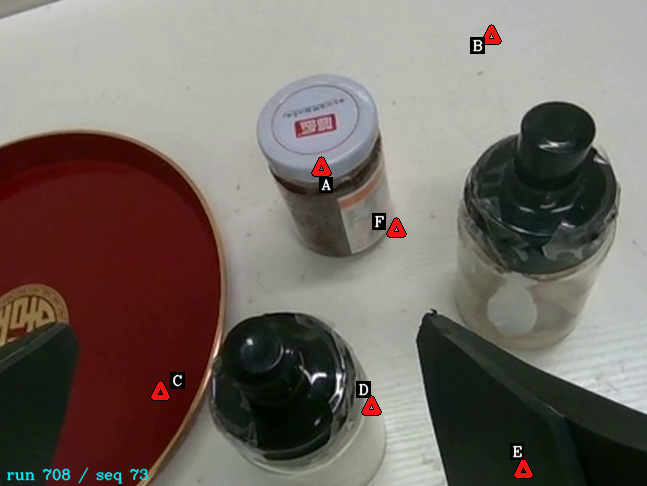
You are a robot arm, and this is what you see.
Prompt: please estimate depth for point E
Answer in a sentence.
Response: Point E has a depth from the camera of 9.0 centimeters.

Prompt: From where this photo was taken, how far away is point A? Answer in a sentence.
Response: The distance between the lens and point A is 29.4 centimeters.

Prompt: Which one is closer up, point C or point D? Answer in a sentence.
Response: Point C and point D differ in depth, and the closer of them is point D.

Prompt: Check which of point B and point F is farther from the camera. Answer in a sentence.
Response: Comparing point B with point F, the object at greater depth is point B.

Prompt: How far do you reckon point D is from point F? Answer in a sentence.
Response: In the real scene, point D and point F are separated by 12.7 centimeters, point to point.

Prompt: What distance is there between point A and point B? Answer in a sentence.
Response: distance from point A to point B is roughly 21.8 centimeters

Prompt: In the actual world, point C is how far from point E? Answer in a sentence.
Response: The direct distance between point C and point E works out to 28.7 centimeters.

